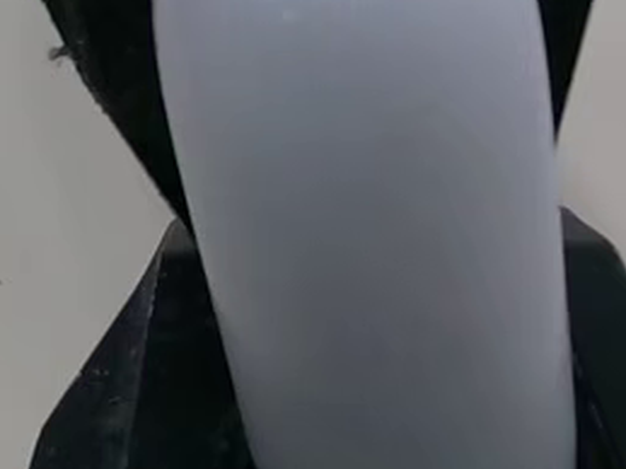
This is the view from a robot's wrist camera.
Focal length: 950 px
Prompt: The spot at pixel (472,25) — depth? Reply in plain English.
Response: It's 0.055 m away.

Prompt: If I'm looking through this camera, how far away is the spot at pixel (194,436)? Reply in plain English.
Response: 0.064 m or so.

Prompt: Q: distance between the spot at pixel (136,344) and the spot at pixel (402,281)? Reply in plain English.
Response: Estimated: 0.023 m.

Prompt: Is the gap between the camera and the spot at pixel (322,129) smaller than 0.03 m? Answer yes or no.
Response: no

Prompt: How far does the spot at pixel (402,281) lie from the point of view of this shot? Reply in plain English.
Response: About 0.057 m.

